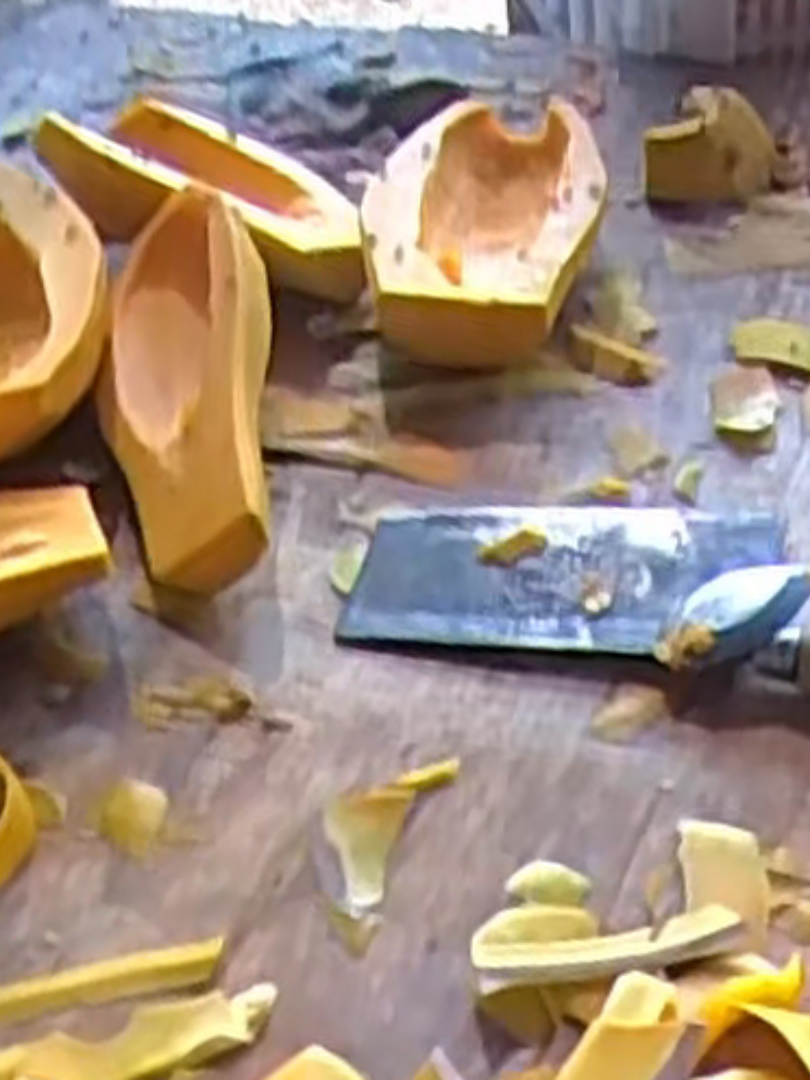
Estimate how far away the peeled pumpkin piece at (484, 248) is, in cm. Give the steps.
Endpoints: (482, 100), (482, 367)
Actual size ≈ 13.0 cm
Apparent size = 367 − 100 = 267 px
Focal length ≈ 1660 px
Depth = focal length × actual size / apparent size = 1660 × 13.0 / 267 = 80.8 cm
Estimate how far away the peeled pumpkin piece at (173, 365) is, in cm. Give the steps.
Endpoints: (194, 183), (188, 595)
Actual size ≈ 17.3 cm
Apparent size = √((194 − 188)² + (595 − 183)²) = 412 px
Depth = focal length × actual size / apparent size = 1660 × 17.3 / 412 = 69.7 cm
